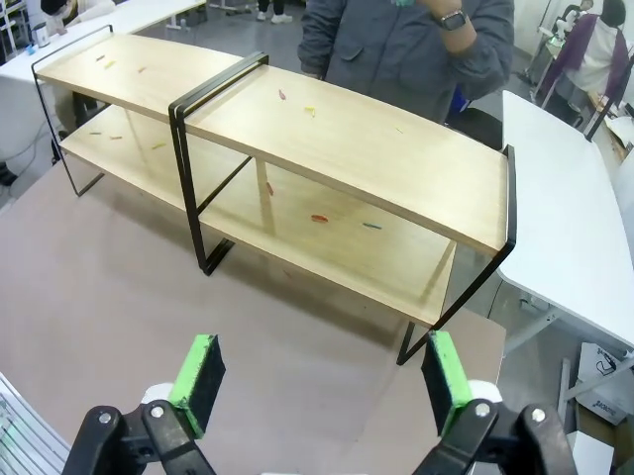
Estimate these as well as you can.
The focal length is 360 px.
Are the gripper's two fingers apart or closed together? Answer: Apart
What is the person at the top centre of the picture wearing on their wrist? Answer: A dark watch
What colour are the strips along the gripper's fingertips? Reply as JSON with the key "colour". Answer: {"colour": "green"}
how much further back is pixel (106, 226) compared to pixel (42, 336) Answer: 16.9 cm
